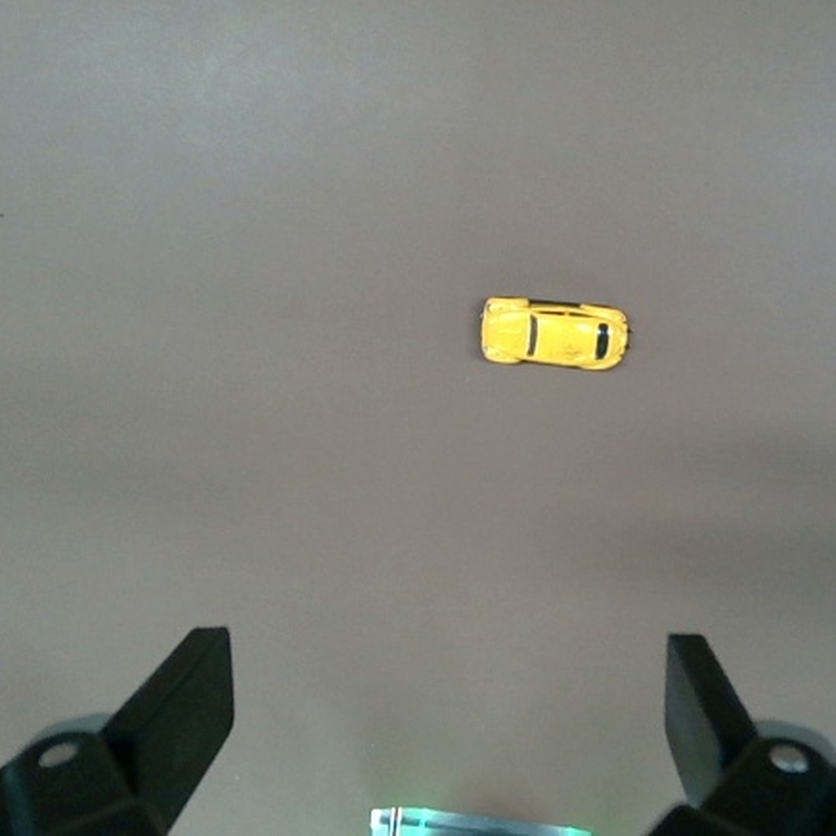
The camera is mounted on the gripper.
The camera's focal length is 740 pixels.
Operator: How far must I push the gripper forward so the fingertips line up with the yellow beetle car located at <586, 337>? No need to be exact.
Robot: 0.36 metres from the fingertips.
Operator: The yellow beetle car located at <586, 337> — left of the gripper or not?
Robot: no
